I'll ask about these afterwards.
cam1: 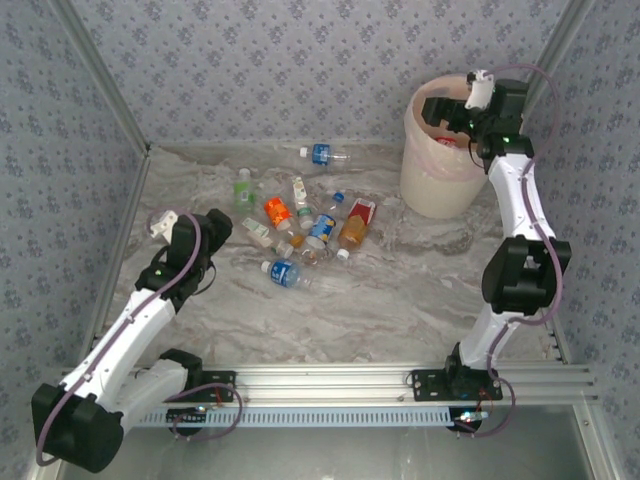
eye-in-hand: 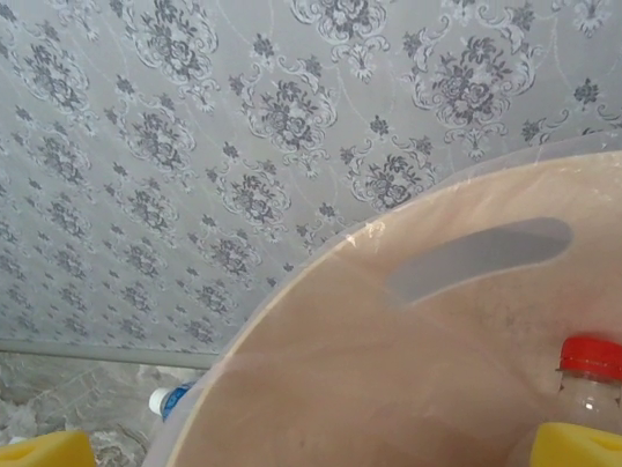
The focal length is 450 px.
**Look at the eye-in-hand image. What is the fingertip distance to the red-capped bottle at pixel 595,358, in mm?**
193

